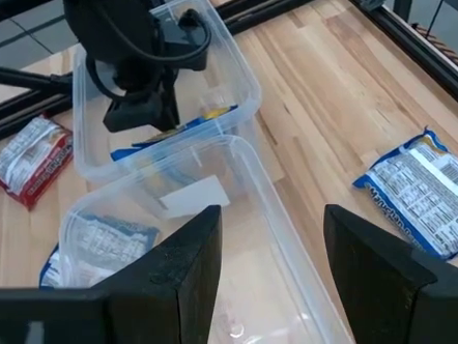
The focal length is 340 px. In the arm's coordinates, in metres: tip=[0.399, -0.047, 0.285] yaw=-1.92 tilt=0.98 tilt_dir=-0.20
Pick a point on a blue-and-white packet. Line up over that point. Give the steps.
Blue-and-white packet: at (444, 204)
Where the gripper would land: (318, 333)
Gap right in the picture ≈ 0.146 m
Gap up in the picture ≈ 0.111 m
Picture right, in the arm's axes = (cos(yaw), sin(yaw)) = (cos(-1.92), sin(-1.92)) = (-0.342, -0.940)
Picture up, in the arm's axes = (-sin(yaw), cos(yaw)) = (0.940, -0.342)
Move = gap right * picture right + gap up * picture up = 0.146 * (-0.342, -0.940) + 0.111 * (0.940, -0.342) = (0.054, -0.175) m
New position = tip + move = (0.399, -0.047) + (0.054, -0.175) = (0.453, -0.222) m
Distance to move = sqrt(0.054^2 + (-0.175)^2) = 0.183 m
Lined up already (within 0.02 m)? 0.183 >= 0.02, so no
